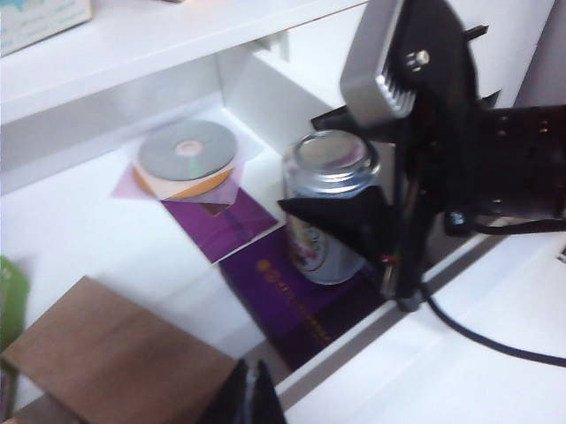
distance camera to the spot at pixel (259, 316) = 0.32 meters
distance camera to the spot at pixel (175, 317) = 0.35 meters
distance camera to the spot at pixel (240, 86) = 0.51 meters
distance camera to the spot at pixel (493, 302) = 0.22 meters
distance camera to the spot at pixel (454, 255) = 0.23 meters
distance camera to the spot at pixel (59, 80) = 0.33 meters
